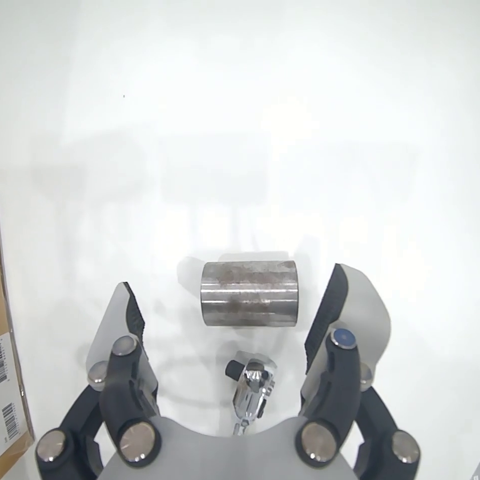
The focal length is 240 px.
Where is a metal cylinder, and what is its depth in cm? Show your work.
Pixel: (259, 292)
Edge pixels: (200, 293), (298, 293)
Apparent size = 298 - 200 = 98 px
Actual size ≈ 5.0 cm
Distance from the camera = focal length × actual size / apparent size = 240 × 5.0 / 98 = 12.2 cm
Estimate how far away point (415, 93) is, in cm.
12.5
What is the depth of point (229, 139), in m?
0.140
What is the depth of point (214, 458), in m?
0.053
